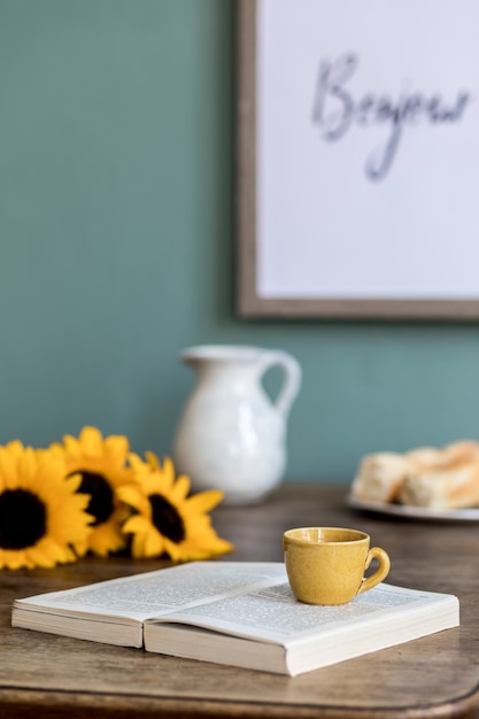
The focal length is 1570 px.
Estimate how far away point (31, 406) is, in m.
1.82
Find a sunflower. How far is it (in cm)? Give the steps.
Location: (99, 485)
Opposite edges: (90, 427), (110, 551)
Span in pixels = √((110 − 90)² + (551 − 427)²) = 126 px
Real span ≈ 10.6 cm
Distance from the camera = focal length × real span / span in pixels = 1570 × 10.6 / 126 = 132.1 cm
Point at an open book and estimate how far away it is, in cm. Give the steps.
Location: (236, 617)
Opposite edges: (15, 610), (456, 624)
Span in pixels = √((456 − 15)² + (624 − 610)²) = 441 px
Real span ≈ 29.4 cm
Distance from the camera = focal length × real span / span in pixels = 1570 × 29.4 / 441 = 104.7 cm
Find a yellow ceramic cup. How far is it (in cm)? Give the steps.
Location: (331, 564)
Opposite edges: (285, 559), (388, 569)
Span in pixels = √((388 − 285)² + (569 − 559)²) = 103 px
Real span ≈ 7.0 cm
Distance from the camera = focal length × real span / span in pixels = 1570 × 7.0 / 103 = 106.7 cm
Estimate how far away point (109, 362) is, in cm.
179.6
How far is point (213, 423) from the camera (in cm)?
156.5
